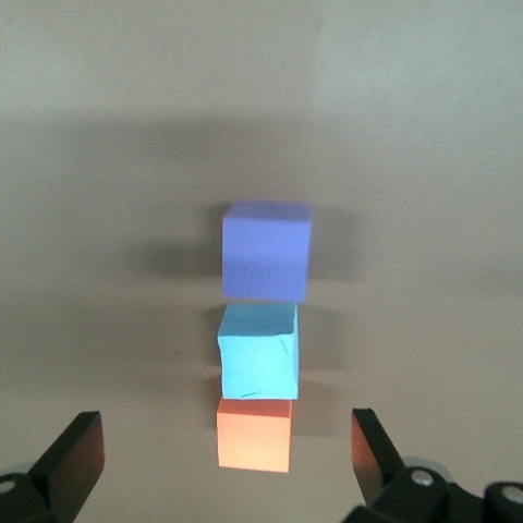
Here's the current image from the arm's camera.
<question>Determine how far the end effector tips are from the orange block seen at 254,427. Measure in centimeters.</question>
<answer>About 21.1 cm straight-line.</answer>
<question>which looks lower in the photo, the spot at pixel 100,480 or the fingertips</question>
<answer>The spot at pixel 100,480 is lower in the photo.</answer>
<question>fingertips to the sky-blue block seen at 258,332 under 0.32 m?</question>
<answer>Yes</answer>
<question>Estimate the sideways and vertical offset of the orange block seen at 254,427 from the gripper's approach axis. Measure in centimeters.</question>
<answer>To center the orange block seen at 254,427 on the tool axis, the gripper moves 1.2 cm right and 10.2 cm down.</answer>
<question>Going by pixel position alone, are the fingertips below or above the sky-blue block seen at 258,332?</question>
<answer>In the image, the fingertips are below the sky-blue block seen at 258,332.</answer>
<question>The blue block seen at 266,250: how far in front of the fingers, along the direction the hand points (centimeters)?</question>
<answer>14.5 cm or so.</answer>
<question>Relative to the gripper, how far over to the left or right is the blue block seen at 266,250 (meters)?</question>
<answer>Roughly 0.020 m right for the blue block seen at 266,250.</answer>
